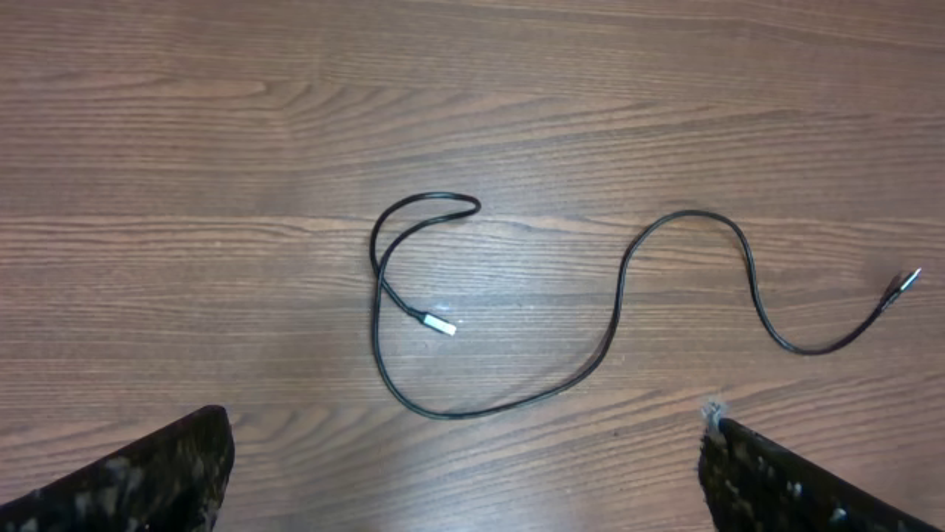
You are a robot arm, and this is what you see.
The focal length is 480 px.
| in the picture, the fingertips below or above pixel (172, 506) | above |
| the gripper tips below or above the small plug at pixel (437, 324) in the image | below |
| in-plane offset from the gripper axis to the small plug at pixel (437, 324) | left by 0.031 m and down by 0.157 m |
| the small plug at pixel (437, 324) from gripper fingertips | 0.325 m |
